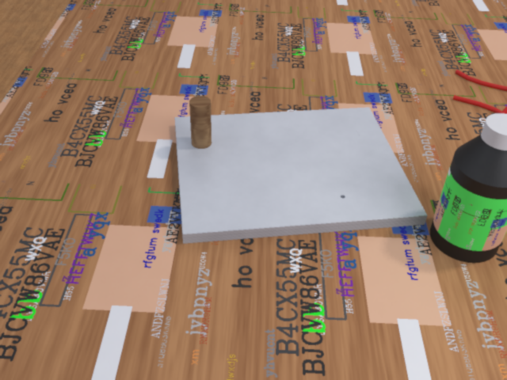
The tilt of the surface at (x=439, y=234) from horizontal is 89 degrees.
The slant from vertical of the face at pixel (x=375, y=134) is 90 degrees.
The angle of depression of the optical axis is 41 degrees.
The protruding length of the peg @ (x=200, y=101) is 2in.
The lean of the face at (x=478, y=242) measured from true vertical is 0 degrees.
